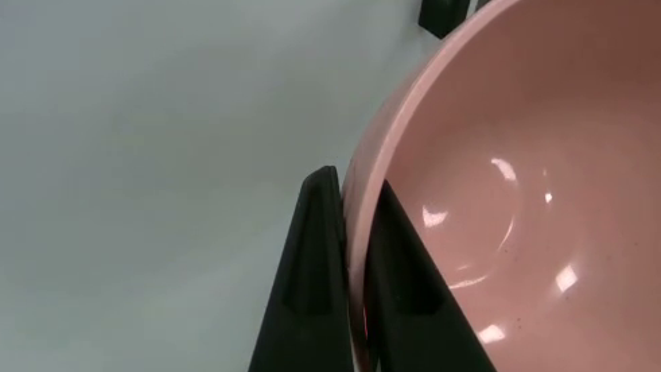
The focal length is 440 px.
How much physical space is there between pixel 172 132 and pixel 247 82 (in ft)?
0.14

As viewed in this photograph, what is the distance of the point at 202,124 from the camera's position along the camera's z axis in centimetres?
21.2

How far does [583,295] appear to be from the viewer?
16.9 centimetres

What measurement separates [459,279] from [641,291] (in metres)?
0.06

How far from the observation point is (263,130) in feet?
0.78

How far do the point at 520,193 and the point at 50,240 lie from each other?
0.21 meters

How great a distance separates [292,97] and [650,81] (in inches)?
5.89

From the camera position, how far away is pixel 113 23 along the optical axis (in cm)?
16.0

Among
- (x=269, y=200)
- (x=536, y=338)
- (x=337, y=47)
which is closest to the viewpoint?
(x=536, y=338)

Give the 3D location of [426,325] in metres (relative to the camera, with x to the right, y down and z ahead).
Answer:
(0.016, 0.024, 0.075)

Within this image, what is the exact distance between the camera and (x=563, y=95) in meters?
0.15

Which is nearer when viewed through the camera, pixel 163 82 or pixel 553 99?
pixel 553 99

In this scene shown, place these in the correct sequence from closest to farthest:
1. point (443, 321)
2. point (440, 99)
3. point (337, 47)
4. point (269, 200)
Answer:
point (443, 321) < point (440, 99) < point (337, 47) < point (269, 200)

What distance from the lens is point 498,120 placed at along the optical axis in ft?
0.51

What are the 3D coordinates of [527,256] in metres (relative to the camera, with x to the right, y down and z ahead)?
(0.077, 0.028, 0.175)

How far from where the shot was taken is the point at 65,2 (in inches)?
5.80

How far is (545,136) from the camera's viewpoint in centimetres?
16.2

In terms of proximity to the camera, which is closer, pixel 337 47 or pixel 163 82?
pixel 163 82

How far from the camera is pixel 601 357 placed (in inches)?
6.26

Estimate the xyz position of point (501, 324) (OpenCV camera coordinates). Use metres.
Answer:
(0.066, 0.053, 0.170)

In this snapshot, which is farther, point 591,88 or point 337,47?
point 337,47

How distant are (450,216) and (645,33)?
79 mm

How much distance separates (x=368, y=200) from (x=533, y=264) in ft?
0.37
